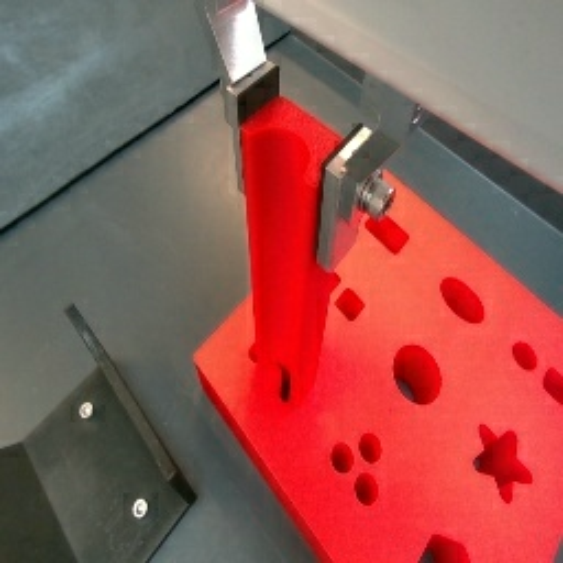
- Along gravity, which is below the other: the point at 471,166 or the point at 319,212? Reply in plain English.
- The point at 471,166 is lower.
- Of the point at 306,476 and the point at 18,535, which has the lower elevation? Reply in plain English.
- It's the point at 18,535.
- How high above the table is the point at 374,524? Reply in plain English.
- It's 51 mm up.
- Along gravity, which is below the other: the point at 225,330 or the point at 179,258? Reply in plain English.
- It's the point at 179,258.
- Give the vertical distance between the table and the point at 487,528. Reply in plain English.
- It's 50 mm up.
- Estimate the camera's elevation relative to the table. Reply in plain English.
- It's 285 mm up.
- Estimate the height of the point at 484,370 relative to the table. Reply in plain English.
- Its height is 49 mm.
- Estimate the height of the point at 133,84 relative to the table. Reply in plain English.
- Its height is 32 mm.
